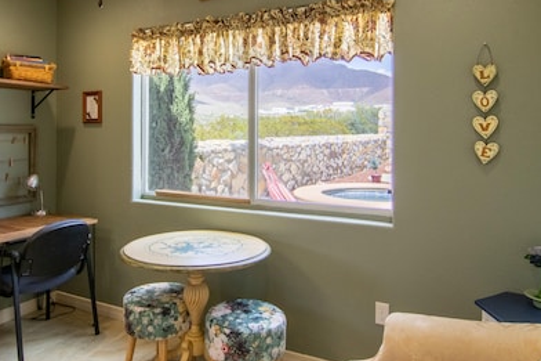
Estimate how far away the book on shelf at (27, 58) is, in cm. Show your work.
Opposite edges: (4, 58), (46, 61)
Actual span ≈ 29.7 cm
Apparent span = √((46 - 4)² + (61 - 58)²) = 42 px
Focal length ≈ 430 px
Distance from the camera = focal length · actual span / apparent span = 430 · 29.7 / 42 = 304.1 cm
